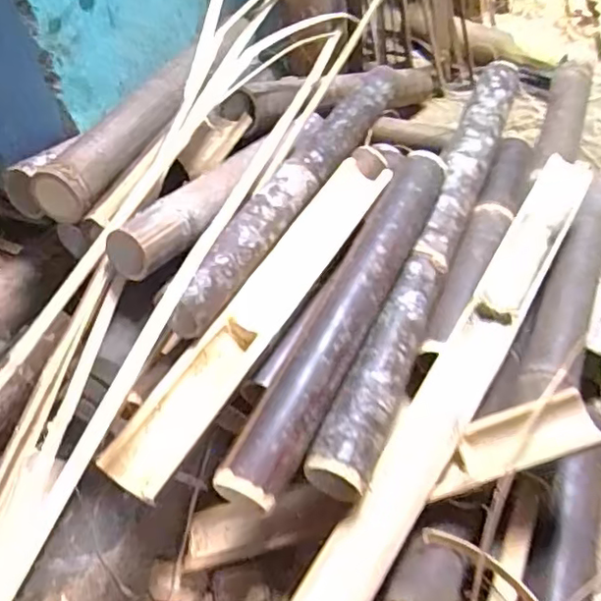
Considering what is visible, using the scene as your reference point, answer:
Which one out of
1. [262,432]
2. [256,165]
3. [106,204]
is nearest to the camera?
[262,432]

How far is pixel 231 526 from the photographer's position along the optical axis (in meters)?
0.669

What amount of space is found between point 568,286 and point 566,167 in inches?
5.82

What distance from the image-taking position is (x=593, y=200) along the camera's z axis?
776 mm

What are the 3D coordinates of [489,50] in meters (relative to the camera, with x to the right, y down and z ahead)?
(0.384, -0.508, 1.235)

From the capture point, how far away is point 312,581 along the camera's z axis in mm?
552

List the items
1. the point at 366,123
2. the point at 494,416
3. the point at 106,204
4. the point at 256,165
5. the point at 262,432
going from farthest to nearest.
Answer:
the point at 366,123
the point at 256,165
the point at 106,204
the point at 494,416
the point at 262,432

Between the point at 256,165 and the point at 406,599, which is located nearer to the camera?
the point at 406,599

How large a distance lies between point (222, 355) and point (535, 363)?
1.132 feet

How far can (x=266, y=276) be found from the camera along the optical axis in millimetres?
742

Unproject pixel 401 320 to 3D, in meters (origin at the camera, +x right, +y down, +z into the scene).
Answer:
(0.109, 0.022, 0.659)

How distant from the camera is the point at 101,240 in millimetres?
660

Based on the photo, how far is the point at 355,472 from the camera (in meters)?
0.553

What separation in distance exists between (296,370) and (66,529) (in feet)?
1.213

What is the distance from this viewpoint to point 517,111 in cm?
117.0

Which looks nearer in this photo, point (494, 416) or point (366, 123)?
point (494, 416)

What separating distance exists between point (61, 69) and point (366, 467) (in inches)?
23.31

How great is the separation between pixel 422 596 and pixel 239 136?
1.945 ft

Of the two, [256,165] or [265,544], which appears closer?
[265,544]

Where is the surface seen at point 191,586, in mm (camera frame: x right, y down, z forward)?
(-118, 309, 656)

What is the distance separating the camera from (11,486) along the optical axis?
1.949 ft

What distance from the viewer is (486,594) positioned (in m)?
0.568

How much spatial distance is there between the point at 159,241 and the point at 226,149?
0.769ft
